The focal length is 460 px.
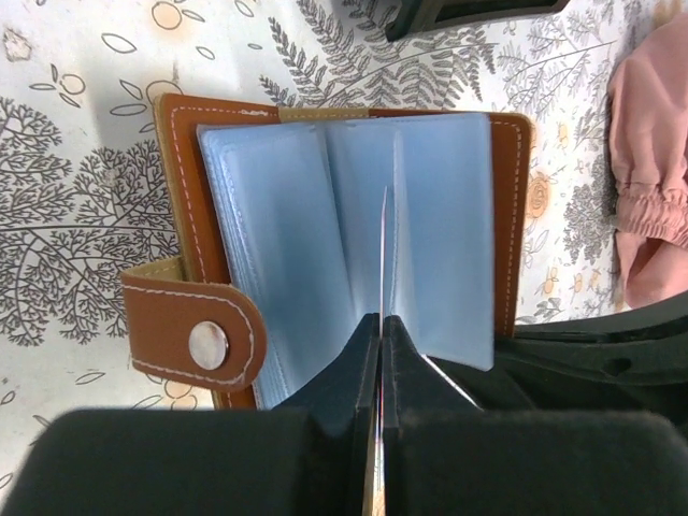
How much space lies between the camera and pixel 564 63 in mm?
291

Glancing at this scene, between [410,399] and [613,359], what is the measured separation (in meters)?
0.101

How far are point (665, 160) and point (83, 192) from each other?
363 mm

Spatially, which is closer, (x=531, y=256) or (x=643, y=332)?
(x=643, y=332)

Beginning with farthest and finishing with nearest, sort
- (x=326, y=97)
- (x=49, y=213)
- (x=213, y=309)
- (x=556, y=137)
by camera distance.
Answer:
1. (x=556, y=137)
2. (x=326, y=97)
3. (x=49, y=213)
4. (x=213, y=309)

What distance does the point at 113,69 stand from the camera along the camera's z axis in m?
0.142

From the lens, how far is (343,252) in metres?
0.165

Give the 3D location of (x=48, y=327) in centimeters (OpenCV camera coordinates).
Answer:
(-8.4, 2.0, 14.0)

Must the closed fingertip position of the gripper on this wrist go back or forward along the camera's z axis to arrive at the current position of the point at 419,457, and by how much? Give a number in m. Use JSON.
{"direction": "back", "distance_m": 0.116}

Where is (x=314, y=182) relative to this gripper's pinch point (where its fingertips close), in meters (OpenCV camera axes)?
(-0.022, -0.045, 0.005)

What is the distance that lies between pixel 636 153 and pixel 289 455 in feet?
1.257

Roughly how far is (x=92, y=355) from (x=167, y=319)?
54 millimetres

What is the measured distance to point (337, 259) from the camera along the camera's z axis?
0.532 feet

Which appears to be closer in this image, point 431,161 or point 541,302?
point 431,161

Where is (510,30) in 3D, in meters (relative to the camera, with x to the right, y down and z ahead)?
(0.094, -0.128, 0.252)

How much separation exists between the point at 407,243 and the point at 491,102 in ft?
0.462

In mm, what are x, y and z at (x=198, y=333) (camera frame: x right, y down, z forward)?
(-32, 17, 107)

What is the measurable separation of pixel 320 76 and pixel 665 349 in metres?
0.155

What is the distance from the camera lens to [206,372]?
0.355 ft

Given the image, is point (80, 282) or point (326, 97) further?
point (326, 97)

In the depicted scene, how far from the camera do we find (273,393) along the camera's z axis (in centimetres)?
14.7

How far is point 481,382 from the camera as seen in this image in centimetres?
17.7

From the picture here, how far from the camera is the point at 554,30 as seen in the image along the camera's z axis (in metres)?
0.279

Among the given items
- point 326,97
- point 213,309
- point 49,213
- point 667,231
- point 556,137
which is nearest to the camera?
point 213,309

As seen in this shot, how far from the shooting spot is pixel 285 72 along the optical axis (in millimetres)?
174

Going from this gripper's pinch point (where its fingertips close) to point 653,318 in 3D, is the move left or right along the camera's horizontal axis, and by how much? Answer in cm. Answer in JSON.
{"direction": "right", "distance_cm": 9.6}

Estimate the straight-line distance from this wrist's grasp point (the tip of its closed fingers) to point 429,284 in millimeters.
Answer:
22
